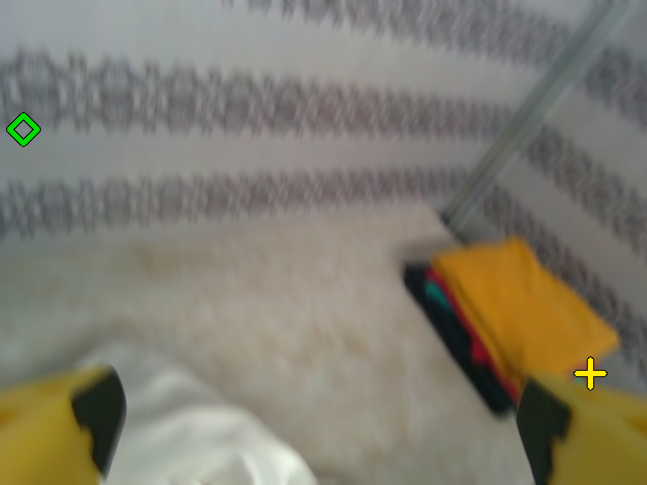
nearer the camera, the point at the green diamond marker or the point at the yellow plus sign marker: point at the green diamond marker
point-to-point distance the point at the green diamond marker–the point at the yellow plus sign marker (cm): 84
